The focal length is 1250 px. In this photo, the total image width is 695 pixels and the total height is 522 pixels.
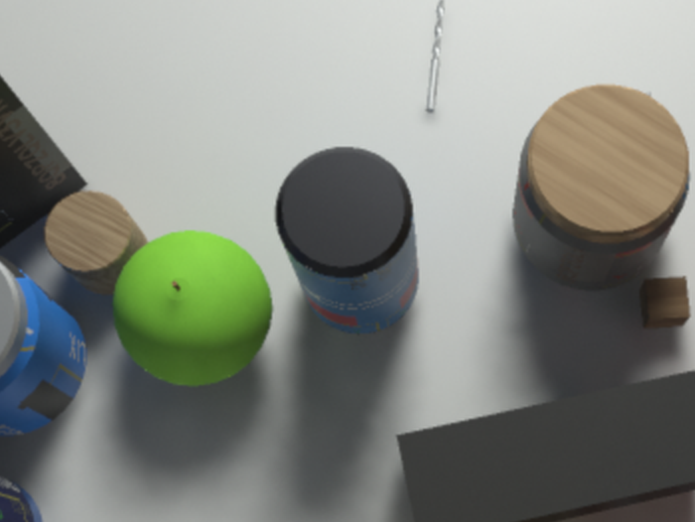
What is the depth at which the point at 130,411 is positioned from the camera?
70.7 centimetres

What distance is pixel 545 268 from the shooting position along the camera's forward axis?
2.279ft

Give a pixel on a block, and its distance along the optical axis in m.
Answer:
[558,459], 0.616 m

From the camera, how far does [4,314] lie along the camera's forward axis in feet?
2.02

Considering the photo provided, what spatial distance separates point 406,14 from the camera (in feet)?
2.51
